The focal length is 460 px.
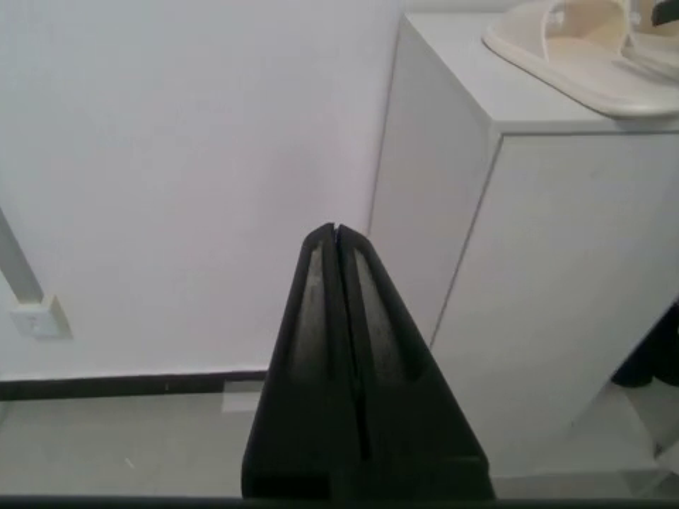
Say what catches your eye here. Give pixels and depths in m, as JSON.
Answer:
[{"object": "cream slippers", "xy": [596, 57], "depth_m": 0.415}]

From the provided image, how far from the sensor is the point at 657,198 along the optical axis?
428 mm

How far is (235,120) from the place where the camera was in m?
0.628

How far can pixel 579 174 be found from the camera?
390 mm

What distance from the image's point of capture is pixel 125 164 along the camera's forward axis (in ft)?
2.092

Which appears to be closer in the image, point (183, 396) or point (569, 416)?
point (569, 416)

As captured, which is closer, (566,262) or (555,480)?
(566,262)

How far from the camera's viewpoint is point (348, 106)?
63.9 centimetres

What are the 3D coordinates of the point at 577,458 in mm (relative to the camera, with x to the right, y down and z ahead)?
(441, 382, 879)

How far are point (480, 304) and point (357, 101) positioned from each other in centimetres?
32.9

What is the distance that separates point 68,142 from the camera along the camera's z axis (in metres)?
0.603

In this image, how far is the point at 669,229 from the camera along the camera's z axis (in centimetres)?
46.0

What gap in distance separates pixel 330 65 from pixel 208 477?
2.620ft

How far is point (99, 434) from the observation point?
91.0 centimetres

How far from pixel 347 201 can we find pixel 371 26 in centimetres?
25.6

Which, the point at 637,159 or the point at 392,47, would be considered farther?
the point at 392,47

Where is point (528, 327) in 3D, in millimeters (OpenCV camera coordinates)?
(208, 81, 528)

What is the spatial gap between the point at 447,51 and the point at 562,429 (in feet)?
1.973
